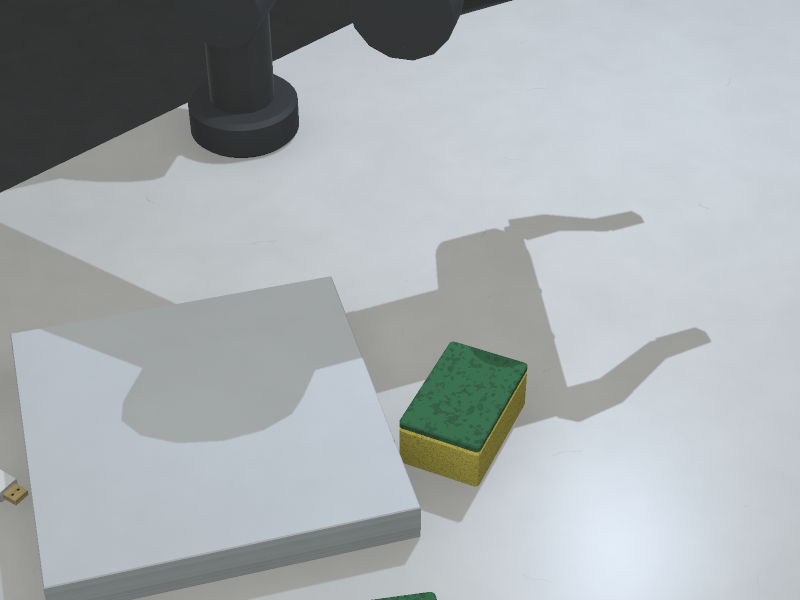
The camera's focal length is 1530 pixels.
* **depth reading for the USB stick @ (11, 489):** 103.0 centimeters
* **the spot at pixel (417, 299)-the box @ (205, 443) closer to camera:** The box @ (205, 443)
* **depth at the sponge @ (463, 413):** 103.7 centimeters
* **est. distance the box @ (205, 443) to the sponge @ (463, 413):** 17.5 centimeters
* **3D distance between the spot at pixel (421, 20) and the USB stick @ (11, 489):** 41.9 centimeters
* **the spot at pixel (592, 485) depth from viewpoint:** 104.0 centimeters
